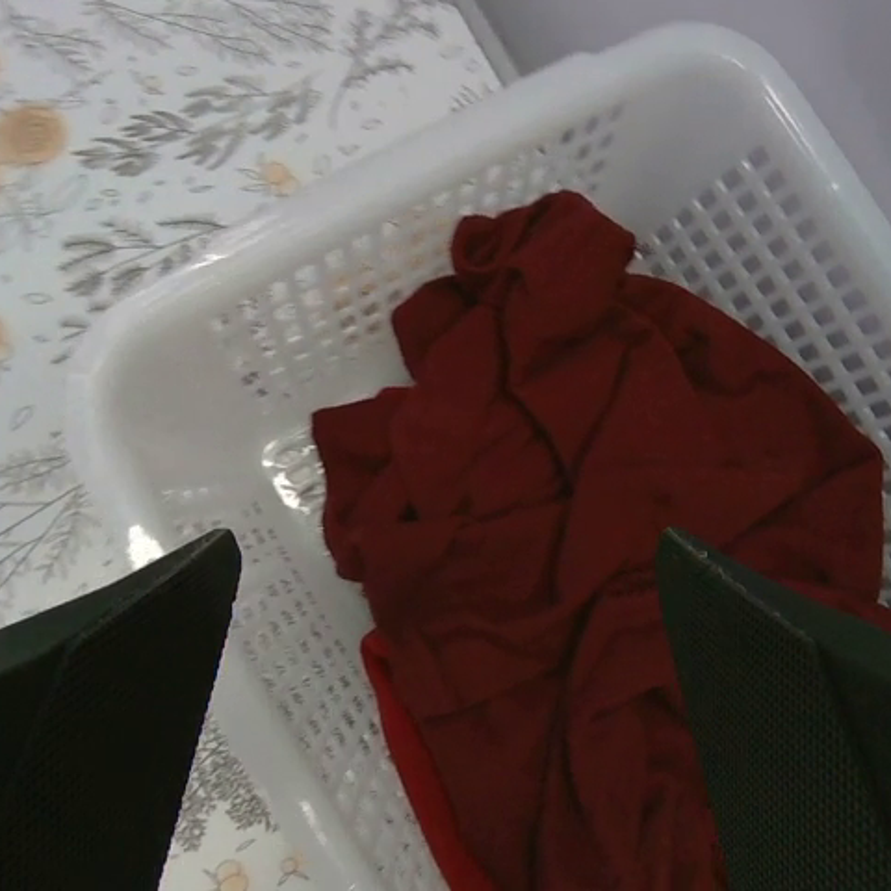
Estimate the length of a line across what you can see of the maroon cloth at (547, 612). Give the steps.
Physical size ~ 19.7 cm
Opposite edges: (432, 762), (758, 338)
Size in pixels = sqrt((758 - 432)**2 + (762 - 338)**2) = 535 px
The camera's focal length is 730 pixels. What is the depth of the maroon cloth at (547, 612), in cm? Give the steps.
Depth = focal length * physical size / size in pixels = 730 * 19.7 / 535 = 26.9 cm
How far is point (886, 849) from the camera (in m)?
0.071
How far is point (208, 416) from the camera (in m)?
0.258
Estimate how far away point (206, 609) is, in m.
0.130
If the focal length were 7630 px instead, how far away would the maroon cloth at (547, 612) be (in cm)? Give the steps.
Depth = focal length * physical size / size in pixels = 7630 * 19.7 / 535 = 281.0 cm
